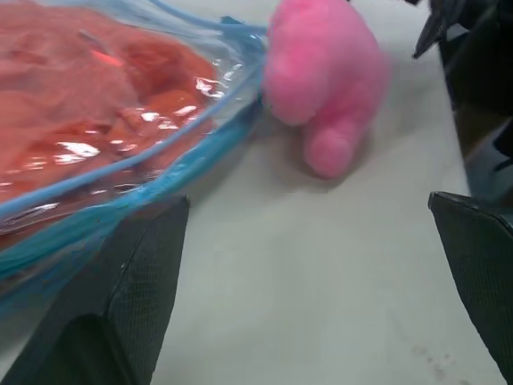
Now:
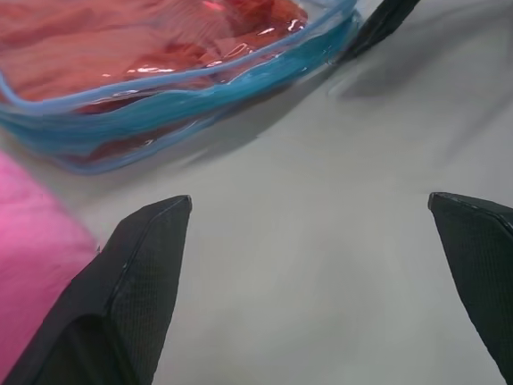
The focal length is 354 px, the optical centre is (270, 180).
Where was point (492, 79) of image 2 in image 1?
[384, 151]
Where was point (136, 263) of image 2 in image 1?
on the gripper
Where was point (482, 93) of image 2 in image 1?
[372, 163]
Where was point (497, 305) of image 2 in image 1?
on the gripper
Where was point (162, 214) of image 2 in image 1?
on the gripper
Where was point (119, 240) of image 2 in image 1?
on the gripper
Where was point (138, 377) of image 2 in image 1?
on the gripper
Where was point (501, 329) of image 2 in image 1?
on the gripper
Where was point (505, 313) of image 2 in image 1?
on the gripper
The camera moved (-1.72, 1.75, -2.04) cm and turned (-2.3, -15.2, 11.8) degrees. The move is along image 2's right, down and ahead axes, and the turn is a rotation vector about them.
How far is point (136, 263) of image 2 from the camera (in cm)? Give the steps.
Same point in image 1: it moves with the camera, so can't triangulate
Estimated depth ≈ 6.4 cm
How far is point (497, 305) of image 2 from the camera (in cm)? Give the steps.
Same point in image 1: it moves with the camera, so can't triangulate
Estimated depth ≈ 7.2 cm
